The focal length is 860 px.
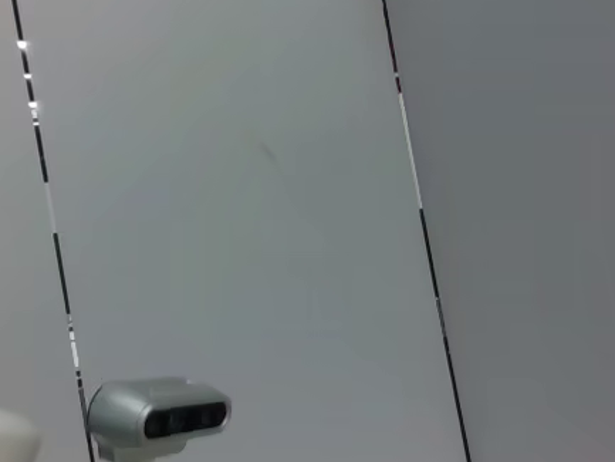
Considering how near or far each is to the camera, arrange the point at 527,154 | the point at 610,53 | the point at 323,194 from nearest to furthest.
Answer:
the point at 610,53, the point at 527,154, the point at 323,194

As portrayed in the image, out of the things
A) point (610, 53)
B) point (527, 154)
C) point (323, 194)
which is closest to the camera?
point (610, 53)

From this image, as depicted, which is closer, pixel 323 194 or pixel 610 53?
pixel 610 53

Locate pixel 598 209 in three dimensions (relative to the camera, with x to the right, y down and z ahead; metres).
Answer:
(0.239, -0.018, 0.724)

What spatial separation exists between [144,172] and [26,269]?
156mm

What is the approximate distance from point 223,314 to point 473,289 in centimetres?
26.8

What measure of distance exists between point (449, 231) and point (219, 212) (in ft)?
0.828

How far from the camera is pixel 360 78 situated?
3.208ft

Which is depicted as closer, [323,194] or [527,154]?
[527,154]

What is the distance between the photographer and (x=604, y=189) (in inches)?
28.02

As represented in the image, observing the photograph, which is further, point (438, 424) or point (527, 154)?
point (438, 424)

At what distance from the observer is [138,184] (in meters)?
0.904

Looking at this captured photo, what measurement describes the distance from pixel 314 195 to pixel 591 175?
0.325 m

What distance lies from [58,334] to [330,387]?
11.73 inches

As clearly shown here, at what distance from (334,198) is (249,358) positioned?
0.659 ft

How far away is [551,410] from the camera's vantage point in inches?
32.87

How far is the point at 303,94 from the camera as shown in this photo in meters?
0.957

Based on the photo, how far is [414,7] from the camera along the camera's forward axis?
93.6 centimetres

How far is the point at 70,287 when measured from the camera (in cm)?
89.4

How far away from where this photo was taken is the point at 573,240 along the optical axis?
76.0 centimetres

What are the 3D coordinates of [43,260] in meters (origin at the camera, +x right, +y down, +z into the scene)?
(-0.272, 0.031, 0.879)

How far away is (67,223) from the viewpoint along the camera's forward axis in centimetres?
88.6

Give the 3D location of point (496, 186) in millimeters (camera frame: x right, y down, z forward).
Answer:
(185, -43, 852)
